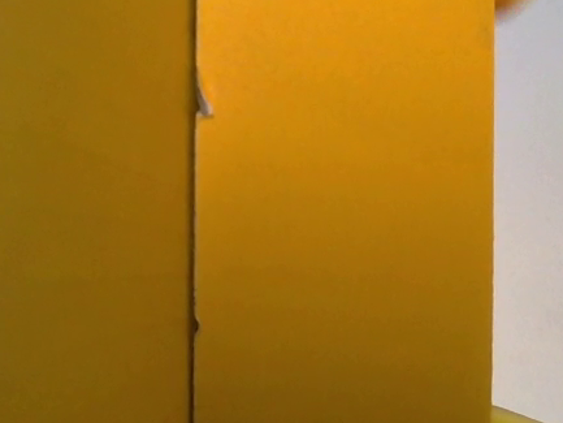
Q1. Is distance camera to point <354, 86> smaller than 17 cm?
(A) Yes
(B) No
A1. A

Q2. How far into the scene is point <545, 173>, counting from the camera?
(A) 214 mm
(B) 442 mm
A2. A

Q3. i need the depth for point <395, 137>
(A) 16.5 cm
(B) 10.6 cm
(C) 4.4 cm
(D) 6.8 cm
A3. D

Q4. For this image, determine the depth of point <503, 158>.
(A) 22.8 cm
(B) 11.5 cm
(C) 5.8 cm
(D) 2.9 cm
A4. A

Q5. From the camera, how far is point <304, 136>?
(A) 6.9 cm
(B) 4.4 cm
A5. A

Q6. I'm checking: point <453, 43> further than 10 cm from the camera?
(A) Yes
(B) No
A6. B

